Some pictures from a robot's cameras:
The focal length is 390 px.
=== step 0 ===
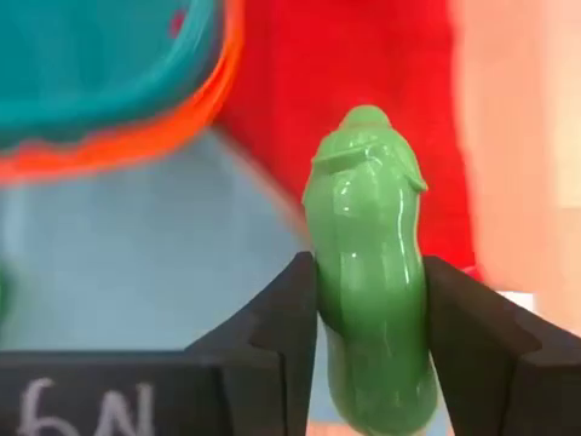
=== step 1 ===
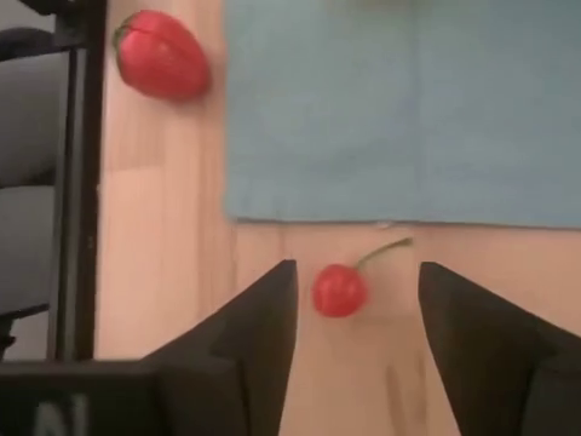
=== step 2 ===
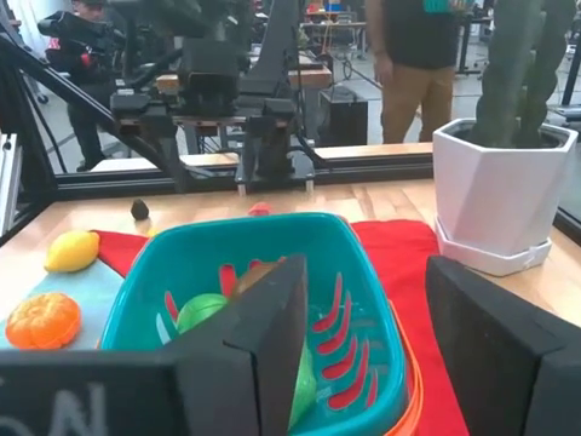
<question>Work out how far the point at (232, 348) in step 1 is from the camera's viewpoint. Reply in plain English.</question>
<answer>The camera is separated from the point at (232, 348) in step 1 by 6.2 cm.</answer>
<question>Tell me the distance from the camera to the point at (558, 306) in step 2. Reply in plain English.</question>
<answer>The distance between the lens and the point at (558, 306) in step 2 is 35.5 cm.</answer>
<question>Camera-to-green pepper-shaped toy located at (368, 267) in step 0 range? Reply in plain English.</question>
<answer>Measured from the camera, the green pepper-shaped toy located at (368, 267) in step 0 is 9.5 cm away.</answer>
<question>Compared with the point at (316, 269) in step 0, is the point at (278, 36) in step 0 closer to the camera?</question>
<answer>no</answer>
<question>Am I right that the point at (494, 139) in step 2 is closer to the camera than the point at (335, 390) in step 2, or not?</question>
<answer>no</answer>
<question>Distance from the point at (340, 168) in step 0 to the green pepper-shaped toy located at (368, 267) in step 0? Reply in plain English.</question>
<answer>The vector from the green pepper-shaped toy located at (368, 267) in step 0 to the point at (340, 168) in step 0 has a length of 2.6 cm.</answer>
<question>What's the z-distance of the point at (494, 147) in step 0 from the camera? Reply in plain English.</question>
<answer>Along the camera's viewing axis, the point at (494, 147) in step 0 is 22.5 cm out.</answer>
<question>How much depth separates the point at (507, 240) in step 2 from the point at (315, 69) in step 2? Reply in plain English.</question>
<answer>The depth gap between the point at (507, 240) in step 2 and the farther point at (315, 69) in step 2 is 156.5 cm.</answer>
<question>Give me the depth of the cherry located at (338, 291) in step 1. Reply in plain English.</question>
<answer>The cherry located at (338, 291) in step 1 is at a depth of 18.1 cm.</answer>
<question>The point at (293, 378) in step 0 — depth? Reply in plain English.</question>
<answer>The image puts the point at (293, 378) in step 0 at a depth of 7.7 cm.</answer>
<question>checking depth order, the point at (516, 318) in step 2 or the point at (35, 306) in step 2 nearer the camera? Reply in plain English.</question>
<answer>Between the point at (516, 318) in step 2 and the point at (35, 306) in step 2, the one that comes first in depth is the point at (516, 318) in step 2.</answer>
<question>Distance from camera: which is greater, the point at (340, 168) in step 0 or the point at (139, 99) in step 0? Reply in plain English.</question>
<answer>Seen from the camera, of the point at (340, 168) in step 0 and the point at (139, 99) in step 0 the further one is the point at (139, 99) in step 0.</answer>
